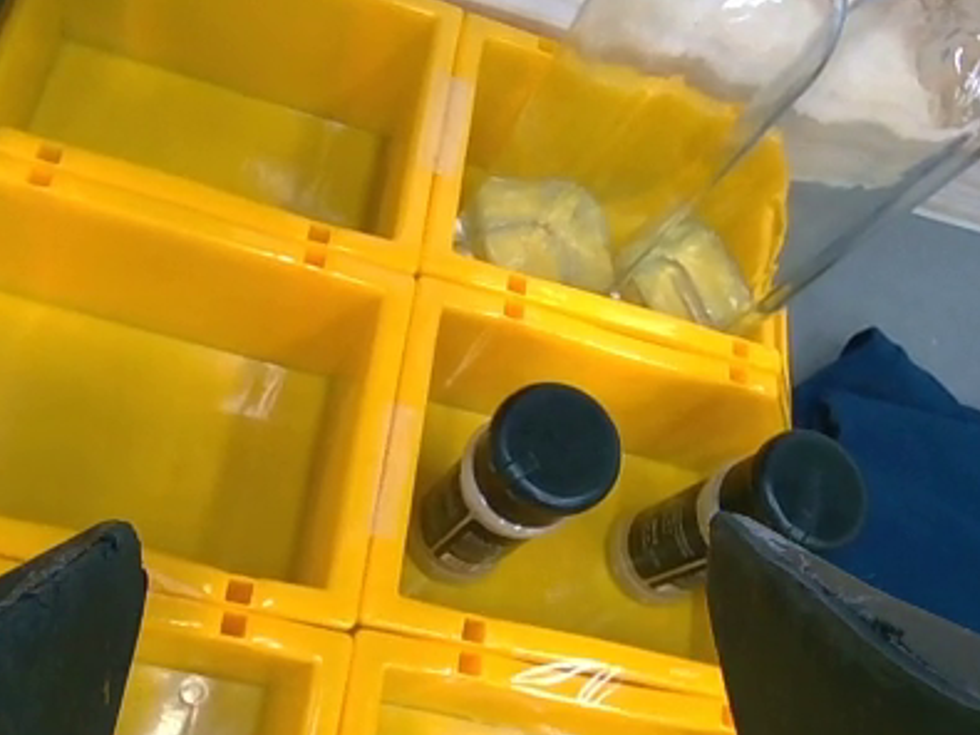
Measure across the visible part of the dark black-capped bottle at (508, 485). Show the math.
True size ≈ 3.7 cm
Endpoints: (477, 434), (540, 535)
Apparent size = √((540 − 477)² + (535 − 434)²) = 119 px
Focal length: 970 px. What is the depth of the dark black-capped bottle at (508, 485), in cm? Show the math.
Depth = focal length × true size / apparent size = 970 × 3.7 / 119 = 30.2 cm
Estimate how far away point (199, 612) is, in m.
0.268
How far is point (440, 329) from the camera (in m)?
0.338
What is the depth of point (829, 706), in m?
0.102
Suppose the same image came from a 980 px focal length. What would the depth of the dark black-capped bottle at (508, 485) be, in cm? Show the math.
Depth = focal length × true size / apparent size = 980 × 3.7 / 119 = 30.5 cm
